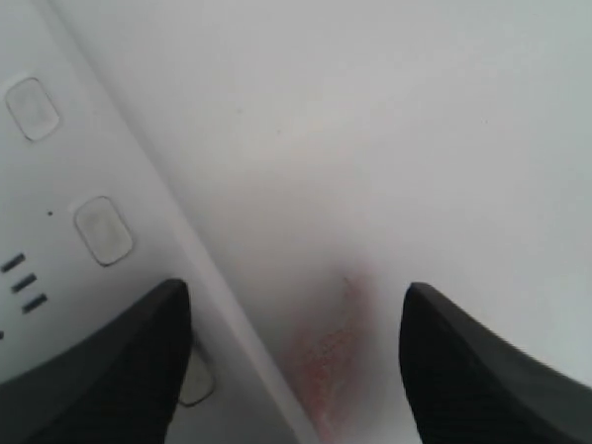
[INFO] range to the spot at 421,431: 10.9 cm
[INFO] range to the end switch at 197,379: 12.3 cm
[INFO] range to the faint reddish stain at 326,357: 14.0 cm
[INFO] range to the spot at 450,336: 9.2 cm
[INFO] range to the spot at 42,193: 12.4 cm
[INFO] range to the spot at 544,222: 13.8 cm
